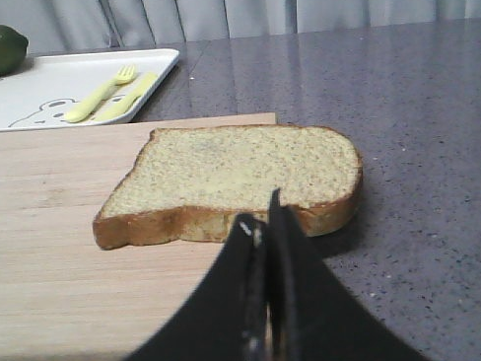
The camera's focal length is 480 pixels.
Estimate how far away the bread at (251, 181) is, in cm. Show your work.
Real span ≈ 14.0 cm
Edge pixels: (114, 190), (361, 174)
Apparent span = √((361 - 114)² + (190 - 174)²) = 248 px
Depth = focal length · real span / apparent span = 480 · 14.0 / 248 = 27.1 cm
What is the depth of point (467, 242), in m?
0.256
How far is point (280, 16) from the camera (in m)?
0.763
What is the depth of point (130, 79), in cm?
57.7
